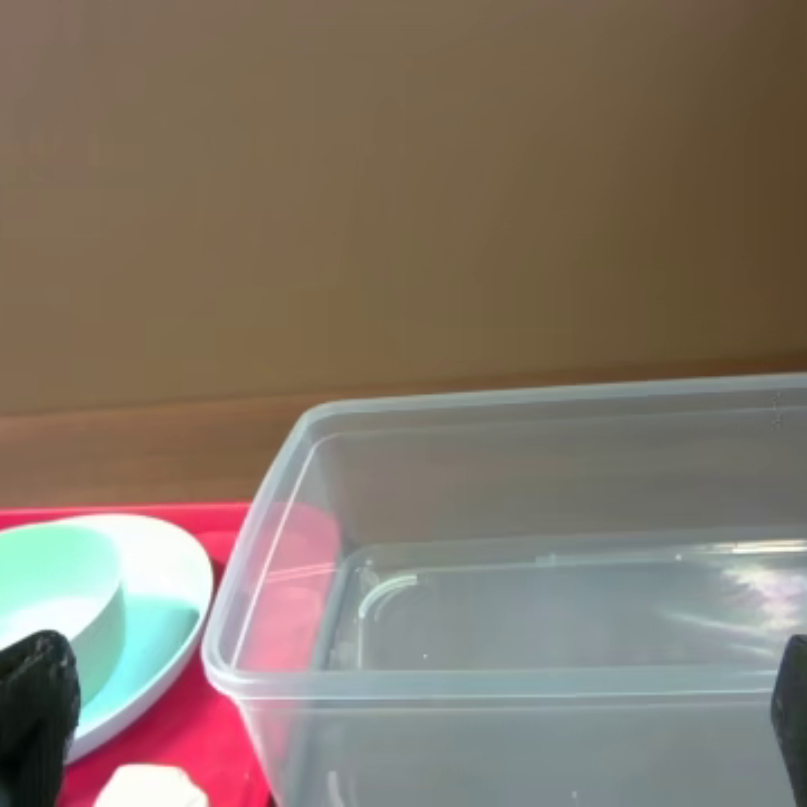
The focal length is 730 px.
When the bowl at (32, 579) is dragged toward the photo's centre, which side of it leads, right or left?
Right
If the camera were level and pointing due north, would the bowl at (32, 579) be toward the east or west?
West
